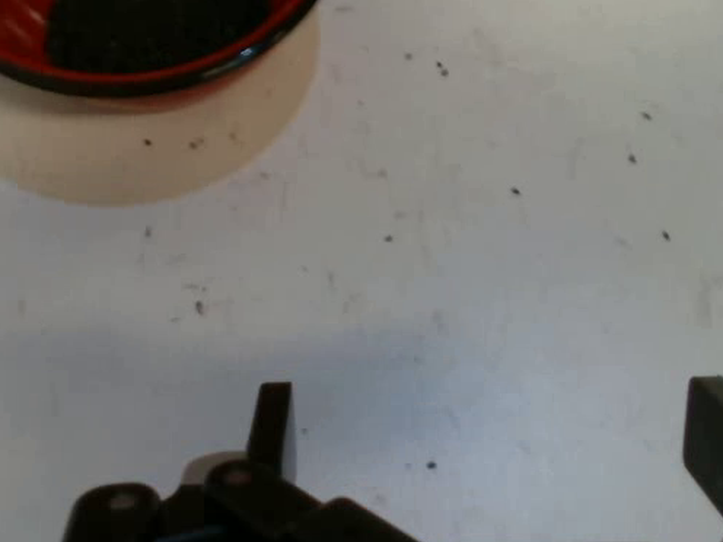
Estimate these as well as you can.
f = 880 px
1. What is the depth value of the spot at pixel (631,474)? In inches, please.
11.8
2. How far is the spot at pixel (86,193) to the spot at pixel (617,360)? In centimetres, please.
20.5
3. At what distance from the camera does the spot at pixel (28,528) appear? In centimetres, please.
28.9
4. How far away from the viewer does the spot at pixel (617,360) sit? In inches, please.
12.3
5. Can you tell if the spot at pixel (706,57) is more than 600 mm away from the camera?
no
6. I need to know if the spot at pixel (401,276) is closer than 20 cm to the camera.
no
